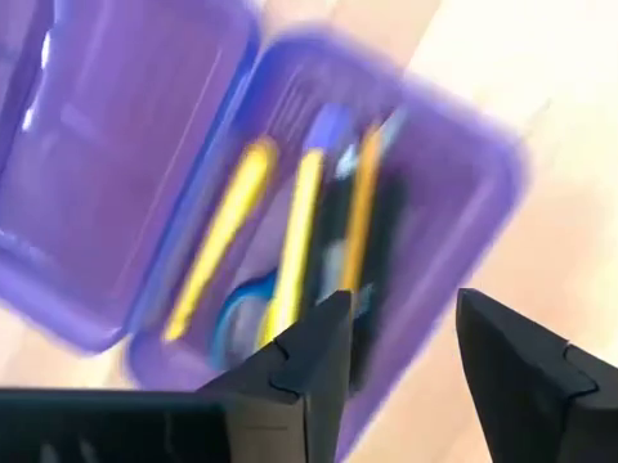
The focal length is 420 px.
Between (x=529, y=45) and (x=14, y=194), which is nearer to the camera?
(x=529, y=45)

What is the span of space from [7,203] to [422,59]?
26.8 centimetres

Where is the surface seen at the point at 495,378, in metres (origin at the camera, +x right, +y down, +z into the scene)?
(0.036, 0.029, 0.077)

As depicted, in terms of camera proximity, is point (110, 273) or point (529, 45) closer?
point (529, 45)

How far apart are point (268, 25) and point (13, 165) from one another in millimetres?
180

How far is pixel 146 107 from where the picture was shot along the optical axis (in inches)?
9.95

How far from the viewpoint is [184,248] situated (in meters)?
0.27

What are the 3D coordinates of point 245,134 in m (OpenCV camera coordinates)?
(-0.036, -0.056, 0.246)

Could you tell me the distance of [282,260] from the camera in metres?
0.25

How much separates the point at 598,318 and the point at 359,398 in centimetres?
15.7

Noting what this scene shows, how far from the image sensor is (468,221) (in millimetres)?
236

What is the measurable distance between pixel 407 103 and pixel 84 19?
7.49 inches

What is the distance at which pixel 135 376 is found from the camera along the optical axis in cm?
28.9

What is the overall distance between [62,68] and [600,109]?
0.31m

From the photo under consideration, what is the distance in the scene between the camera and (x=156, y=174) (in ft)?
0.85

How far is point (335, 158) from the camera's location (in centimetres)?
24.1

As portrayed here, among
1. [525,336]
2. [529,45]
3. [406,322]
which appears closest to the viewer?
[525,336]

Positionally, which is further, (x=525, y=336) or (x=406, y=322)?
(x=406, y=322)

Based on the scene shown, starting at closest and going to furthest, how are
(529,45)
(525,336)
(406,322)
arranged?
(525,336), (529,45), (406,322)

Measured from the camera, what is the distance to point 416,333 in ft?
0.84

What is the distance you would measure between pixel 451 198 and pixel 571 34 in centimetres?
10.7

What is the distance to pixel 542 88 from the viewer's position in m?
0.21

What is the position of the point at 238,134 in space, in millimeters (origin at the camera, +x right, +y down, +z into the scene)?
(-40, -56, 247)
